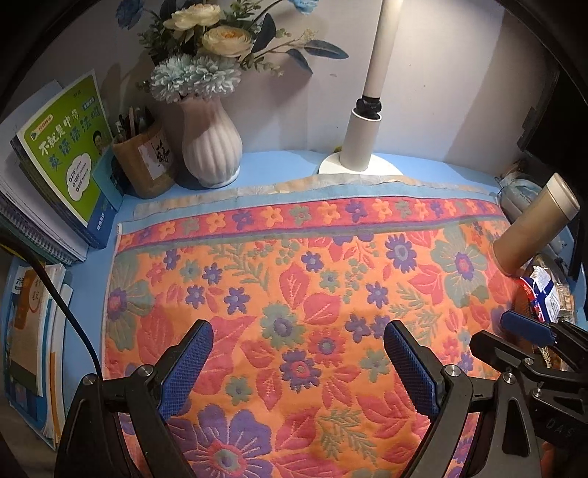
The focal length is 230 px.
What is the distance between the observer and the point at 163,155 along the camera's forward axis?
0.957 ft

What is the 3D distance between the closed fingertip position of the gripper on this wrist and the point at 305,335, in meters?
0.11

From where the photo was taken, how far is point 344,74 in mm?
259

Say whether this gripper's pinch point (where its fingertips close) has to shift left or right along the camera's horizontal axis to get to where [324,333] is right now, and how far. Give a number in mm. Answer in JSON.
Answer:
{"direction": "right", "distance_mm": 31}

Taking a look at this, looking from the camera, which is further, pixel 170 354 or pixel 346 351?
pixel 346 351

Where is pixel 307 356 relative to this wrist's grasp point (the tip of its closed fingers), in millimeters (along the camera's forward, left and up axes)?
(88, -13, -65)

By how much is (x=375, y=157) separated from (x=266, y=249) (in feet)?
0.89

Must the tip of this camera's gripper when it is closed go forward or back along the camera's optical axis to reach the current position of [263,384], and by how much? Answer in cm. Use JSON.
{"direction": "forward", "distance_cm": 7.2}

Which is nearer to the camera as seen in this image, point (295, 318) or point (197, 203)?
point (295, 318)

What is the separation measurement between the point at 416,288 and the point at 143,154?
0.43 metres

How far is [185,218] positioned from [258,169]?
151mm

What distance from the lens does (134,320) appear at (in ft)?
0.72

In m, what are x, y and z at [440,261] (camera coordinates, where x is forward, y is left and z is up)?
(0.277, -0.207, -0.001)

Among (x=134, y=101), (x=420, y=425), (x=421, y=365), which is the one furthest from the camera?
(x=134, y=101)

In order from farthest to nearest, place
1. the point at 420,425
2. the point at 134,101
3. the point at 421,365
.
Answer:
1. the point at 134,101
2. the point at 420,425
3. the point at 421,365

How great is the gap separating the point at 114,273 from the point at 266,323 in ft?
0.75

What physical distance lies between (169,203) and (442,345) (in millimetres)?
441

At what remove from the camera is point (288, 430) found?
0.589 feet

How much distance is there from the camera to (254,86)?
10.59 inches

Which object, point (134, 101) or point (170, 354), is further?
point (134, 101)

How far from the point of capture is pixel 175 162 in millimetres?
336

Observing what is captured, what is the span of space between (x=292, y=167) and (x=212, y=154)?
14.4cm

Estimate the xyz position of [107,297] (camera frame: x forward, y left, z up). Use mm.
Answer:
(227, 256, -51)

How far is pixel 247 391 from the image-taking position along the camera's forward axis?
0.20 m

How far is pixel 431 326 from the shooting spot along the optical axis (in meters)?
0.23

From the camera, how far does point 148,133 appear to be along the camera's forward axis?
0.24 metres

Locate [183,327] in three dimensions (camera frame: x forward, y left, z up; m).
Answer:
(0.223, 0.125, -0.075)
